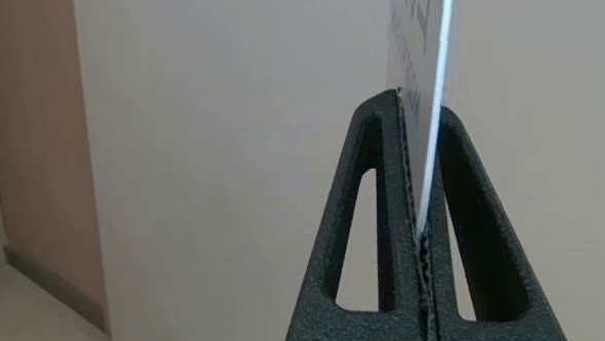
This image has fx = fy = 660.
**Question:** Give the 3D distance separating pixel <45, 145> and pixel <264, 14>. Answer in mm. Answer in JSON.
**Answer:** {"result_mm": 550}

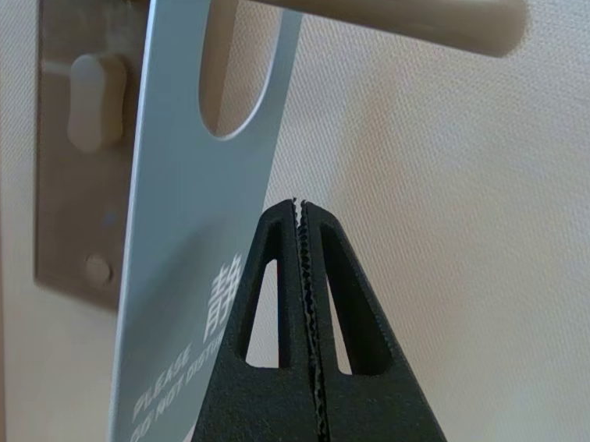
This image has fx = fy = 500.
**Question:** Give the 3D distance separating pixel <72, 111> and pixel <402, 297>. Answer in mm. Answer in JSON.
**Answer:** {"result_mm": 140}

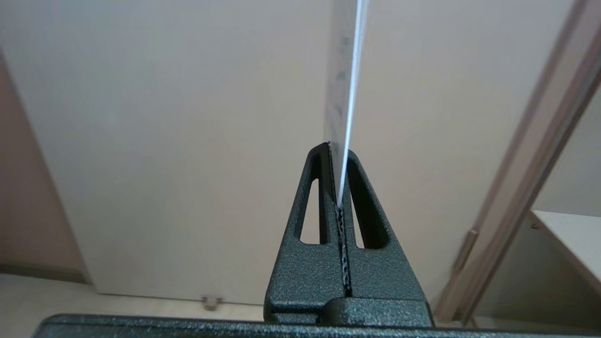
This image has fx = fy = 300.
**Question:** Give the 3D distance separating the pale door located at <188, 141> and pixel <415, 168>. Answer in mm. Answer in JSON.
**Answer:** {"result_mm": 460}

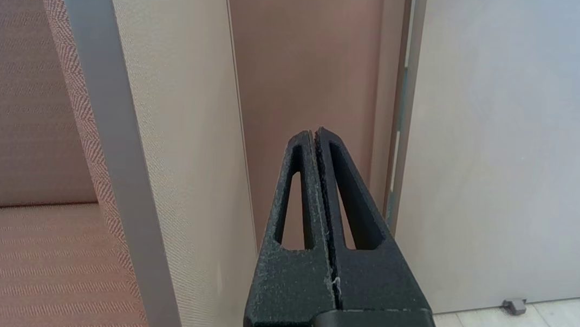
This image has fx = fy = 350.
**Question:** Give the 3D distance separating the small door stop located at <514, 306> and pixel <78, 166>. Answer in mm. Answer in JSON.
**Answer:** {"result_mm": 985}

